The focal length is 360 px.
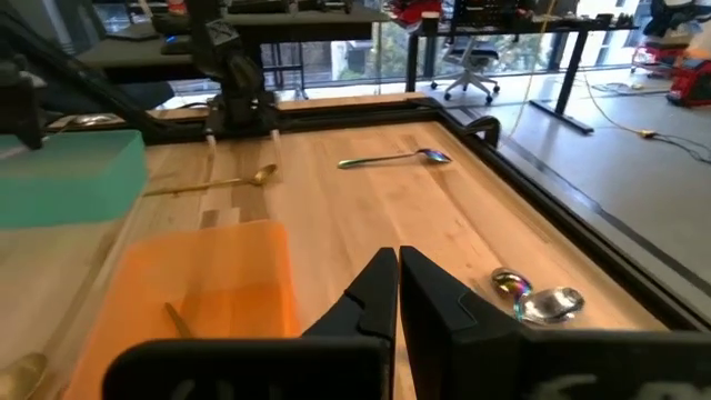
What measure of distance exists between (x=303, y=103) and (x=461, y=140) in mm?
339

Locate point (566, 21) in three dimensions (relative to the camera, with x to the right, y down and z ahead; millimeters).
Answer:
(1320, -1162, 2316)

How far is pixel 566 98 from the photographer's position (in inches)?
120.28

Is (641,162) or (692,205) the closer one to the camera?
(692,205)

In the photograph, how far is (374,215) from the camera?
44.4cm

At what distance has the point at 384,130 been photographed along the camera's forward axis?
0.661m

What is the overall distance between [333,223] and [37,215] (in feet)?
1.122

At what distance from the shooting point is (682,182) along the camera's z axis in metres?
2.196

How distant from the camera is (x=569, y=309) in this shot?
305 mm

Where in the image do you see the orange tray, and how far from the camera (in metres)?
(211, 278), 0.328 metres

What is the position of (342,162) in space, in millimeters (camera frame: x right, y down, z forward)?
(-29, -58, 551)

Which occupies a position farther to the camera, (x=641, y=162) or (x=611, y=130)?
(x=611, y=130)

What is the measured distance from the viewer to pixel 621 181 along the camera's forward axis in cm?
221.3

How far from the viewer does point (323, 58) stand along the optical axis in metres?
3.347

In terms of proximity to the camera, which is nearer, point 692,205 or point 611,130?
point 692,205

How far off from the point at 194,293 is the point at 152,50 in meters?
0.850

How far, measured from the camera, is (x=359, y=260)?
376mm

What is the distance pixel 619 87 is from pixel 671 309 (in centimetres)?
422.2
